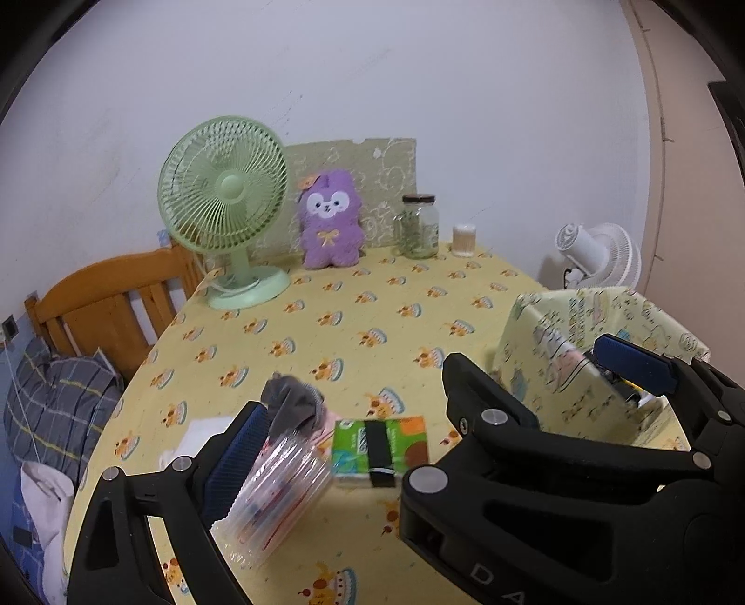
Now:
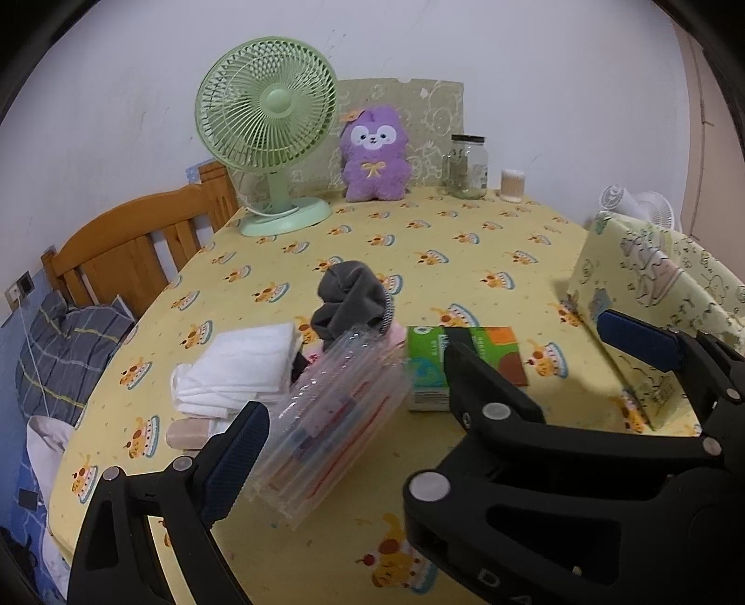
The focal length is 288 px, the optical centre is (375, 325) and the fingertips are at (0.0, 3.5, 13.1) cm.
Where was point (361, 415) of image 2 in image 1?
[295, 494]
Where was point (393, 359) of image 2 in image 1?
[317, 453]
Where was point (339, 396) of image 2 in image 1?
[278, 482]
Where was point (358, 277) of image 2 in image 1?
[288, 392]
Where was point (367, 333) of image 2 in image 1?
[295, 437]
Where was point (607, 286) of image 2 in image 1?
[523, 368]
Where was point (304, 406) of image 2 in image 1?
[256, 486]
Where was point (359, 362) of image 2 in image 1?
[291, 458]
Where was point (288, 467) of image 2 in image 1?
[248, 528]
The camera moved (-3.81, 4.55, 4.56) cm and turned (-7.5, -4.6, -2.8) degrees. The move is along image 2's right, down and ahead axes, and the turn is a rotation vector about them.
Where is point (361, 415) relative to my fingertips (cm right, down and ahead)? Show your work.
Match in image 1: (295, 494)
Lens distortion: too large to triangulate
Estimated depth ≈ 12.7 cm
Right of the camera = (x - centre x) · depth / focal length = (361 - 375) · 12.7 / 288 = -0.6 cm
Down from the camera = (y - centre y) · depth / focal length = (415 - 325) · 12.7 / 288 = 4.0 cm
From the fingertips = (right, down, depth) - fingertips = (-0.6, 4.0, 12.7) - (0.0, 3.5, 13.1) = (-0.6, 0.5, -0.4) cm
Would the fingertips close on that exact spot? yes
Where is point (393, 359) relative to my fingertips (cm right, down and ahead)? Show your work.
Match in image 1: (317, 453)
Lens distortion: too large to triangulate
Estimated depth ≈ 14.0 cm
Right of the camera = (x - centre x) · depth / focal length = (393 - 375) · 14.0 / 288 = 0.9 cm
Down from the camera = (y - centre y) · depth / focal length = (359 - 325) · 14.0 / 288 = 1.7 cm
From the fingertips = (right, down, depth) - fingertips = (0.9, 1.7, 14.0) - (0.0, 3.5, 13.1) = (0.9, -1.8, 0.9) cm
Would the fingertips close on that exact spot? maybe
